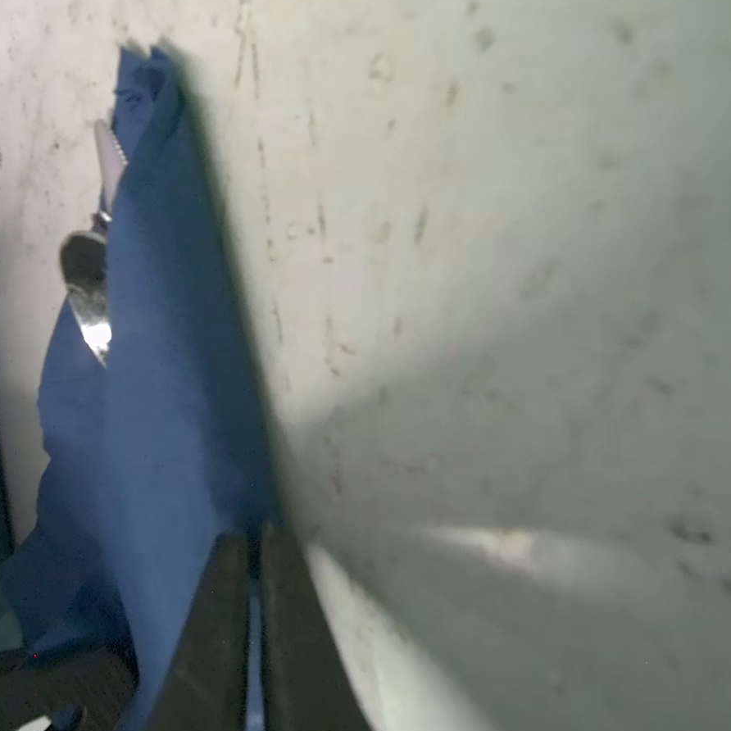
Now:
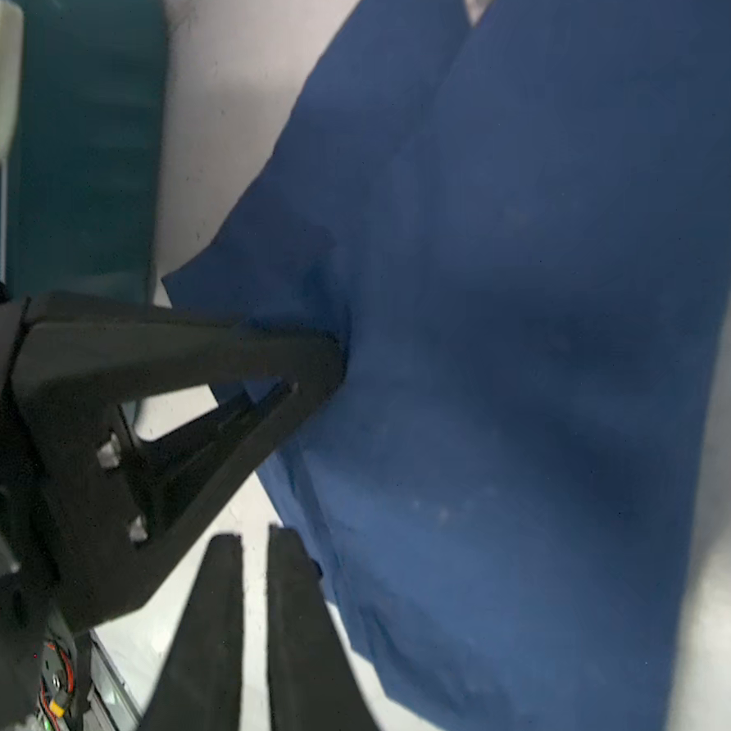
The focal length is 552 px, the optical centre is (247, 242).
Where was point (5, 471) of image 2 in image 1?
out of view
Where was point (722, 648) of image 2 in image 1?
out of view
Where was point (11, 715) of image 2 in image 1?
moved
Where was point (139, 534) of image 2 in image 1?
out of view
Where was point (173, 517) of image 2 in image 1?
out of view
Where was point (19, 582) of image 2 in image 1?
out of view
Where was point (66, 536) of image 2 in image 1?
out of view
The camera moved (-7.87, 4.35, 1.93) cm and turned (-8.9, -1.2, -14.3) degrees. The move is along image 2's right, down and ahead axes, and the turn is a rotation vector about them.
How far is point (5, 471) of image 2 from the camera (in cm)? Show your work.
In image 1: out of view, so can't triangulate
Depth by eye ≈ 10.2 cm
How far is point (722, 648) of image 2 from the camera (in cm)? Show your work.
In image 1: out of view, so can't triangulate
Depth by eye ≈ 9.6 cm
